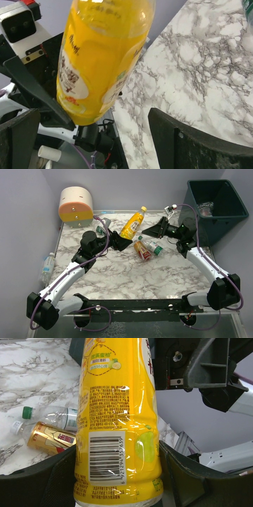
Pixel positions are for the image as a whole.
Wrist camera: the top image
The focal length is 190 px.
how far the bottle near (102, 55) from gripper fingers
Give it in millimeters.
about 54 millimeters

